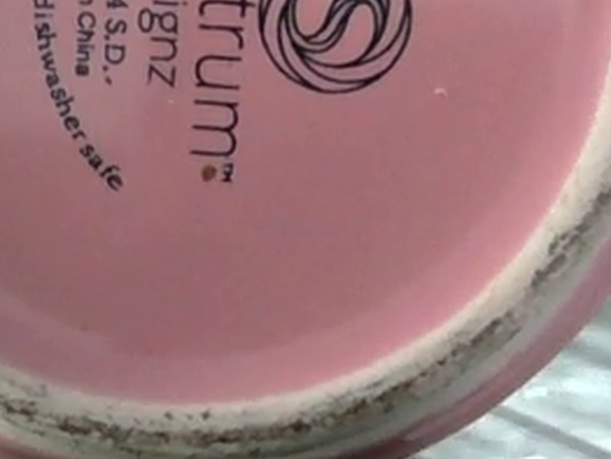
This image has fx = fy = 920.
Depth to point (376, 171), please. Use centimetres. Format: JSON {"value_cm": 7.6}
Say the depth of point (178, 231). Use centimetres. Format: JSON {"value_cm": 7.5}
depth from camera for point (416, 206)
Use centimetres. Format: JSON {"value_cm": 7.6}
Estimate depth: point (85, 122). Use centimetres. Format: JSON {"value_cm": 7.4}
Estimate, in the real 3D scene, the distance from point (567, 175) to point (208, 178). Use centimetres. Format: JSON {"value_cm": 2.9}
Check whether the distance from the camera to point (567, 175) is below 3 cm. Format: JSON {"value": false}
